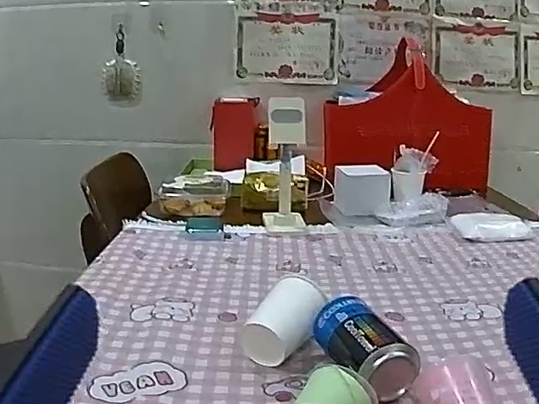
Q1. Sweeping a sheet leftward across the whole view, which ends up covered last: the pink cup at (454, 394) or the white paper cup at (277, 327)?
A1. The white paper cup.

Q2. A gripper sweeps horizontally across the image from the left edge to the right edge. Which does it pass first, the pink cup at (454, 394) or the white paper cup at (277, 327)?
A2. The white paper cup.

